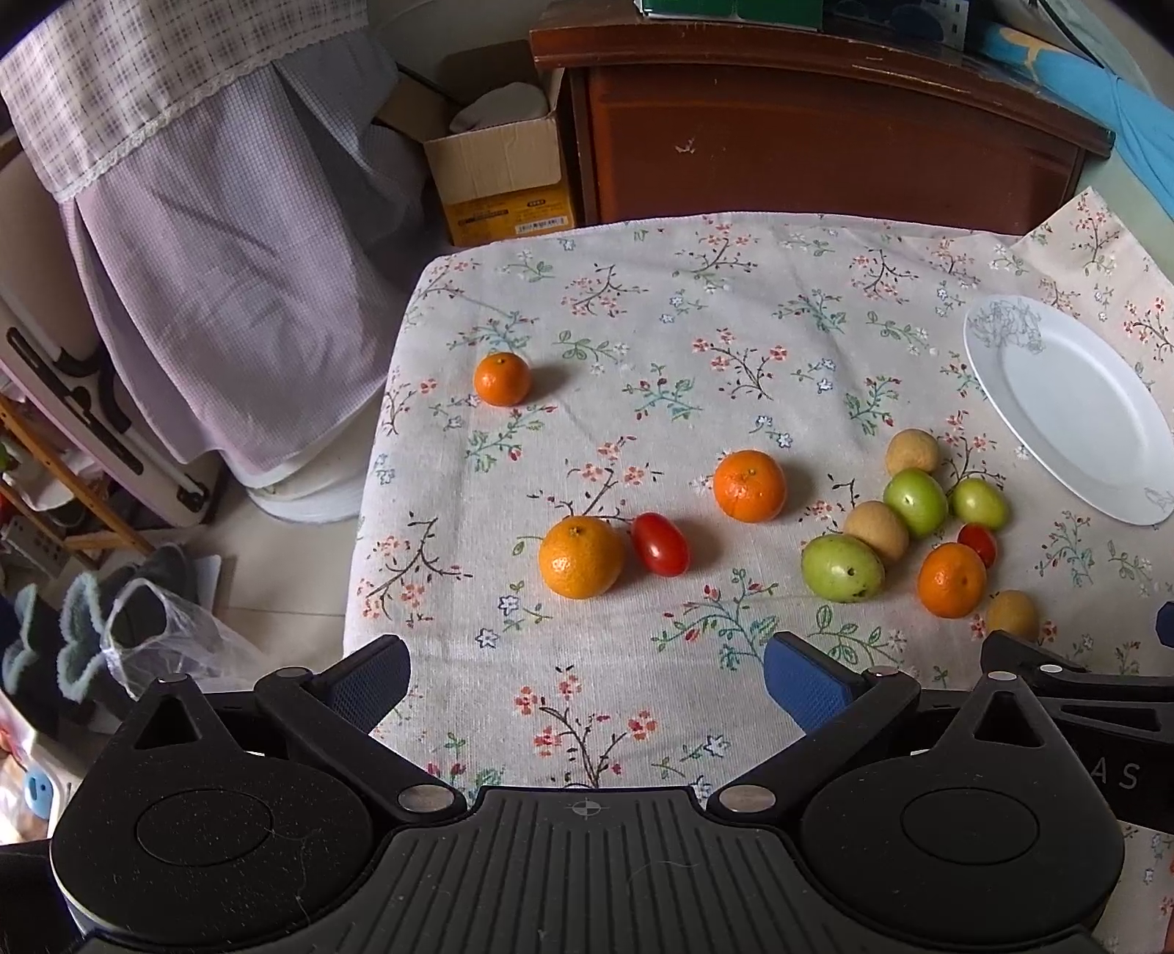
### Give me the width of the tomato seen at (662, 548), please. A rough figure will do. Reply in plain English.
A gripper closing on the tomato seen at (662, 548) needs an opening of about 2 centimetres.

### Report the longest visible dimension of the tomato seen at (662, 548). A rough figure will do. Reply in plain English.
The length of the tomato seen at (662, 548) is about 3 centimetres.

### Taking depth into account, what's the distance between the cardboard box seen at (503, 183) and the tomato seen at (662, 548)? A rough figure will do. Reply in plain English.
Measured point to point, the cardboard box seen at (503, 183) and the tomato seen at (662, 548) are 41 centimetres apart.

